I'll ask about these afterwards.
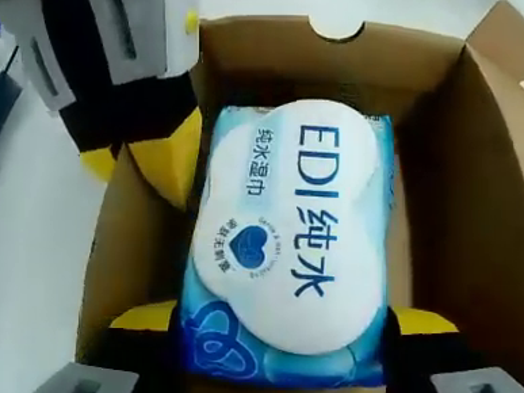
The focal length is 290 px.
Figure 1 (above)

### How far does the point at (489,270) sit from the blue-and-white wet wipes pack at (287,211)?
9.4cm

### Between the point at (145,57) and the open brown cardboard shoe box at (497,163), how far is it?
14.3cm

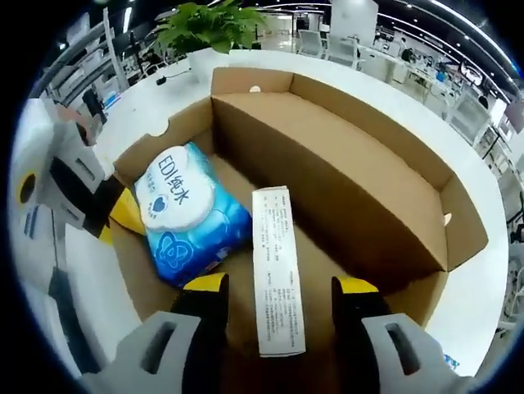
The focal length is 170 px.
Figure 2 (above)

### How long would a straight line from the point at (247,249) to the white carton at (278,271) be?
7.5cm

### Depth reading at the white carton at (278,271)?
9.8cm

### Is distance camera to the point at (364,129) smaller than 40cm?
yep

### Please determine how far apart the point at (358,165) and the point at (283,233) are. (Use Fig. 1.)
4.0cm

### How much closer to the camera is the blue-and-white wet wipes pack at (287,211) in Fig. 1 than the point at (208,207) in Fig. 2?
2.1cm

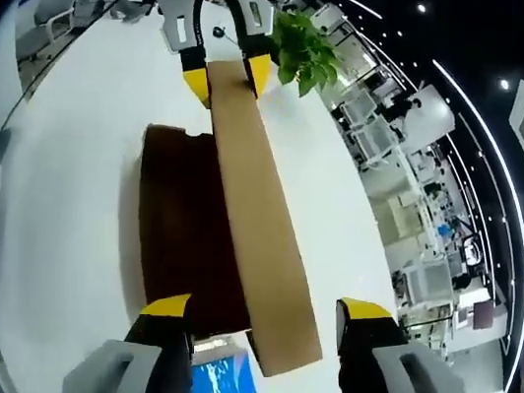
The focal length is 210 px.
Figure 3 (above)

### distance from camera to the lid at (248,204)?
14.0cm

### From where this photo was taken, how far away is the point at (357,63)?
463.2cm

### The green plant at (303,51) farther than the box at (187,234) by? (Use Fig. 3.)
26.7cm

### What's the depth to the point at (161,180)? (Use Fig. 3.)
23.4cm

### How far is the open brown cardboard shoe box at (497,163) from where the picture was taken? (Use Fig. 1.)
9.4cm

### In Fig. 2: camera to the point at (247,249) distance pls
16.8cm

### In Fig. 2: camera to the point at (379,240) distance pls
10.5cm

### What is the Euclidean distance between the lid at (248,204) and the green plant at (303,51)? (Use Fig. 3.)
57.4cm

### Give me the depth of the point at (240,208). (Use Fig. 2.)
13.8cm

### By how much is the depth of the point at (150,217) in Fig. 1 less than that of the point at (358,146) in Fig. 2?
3.6cm

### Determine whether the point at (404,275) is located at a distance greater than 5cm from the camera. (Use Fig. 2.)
yep

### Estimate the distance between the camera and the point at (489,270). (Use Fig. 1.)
9.2cm

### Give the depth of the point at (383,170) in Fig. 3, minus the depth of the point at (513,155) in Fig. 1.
250.1cm

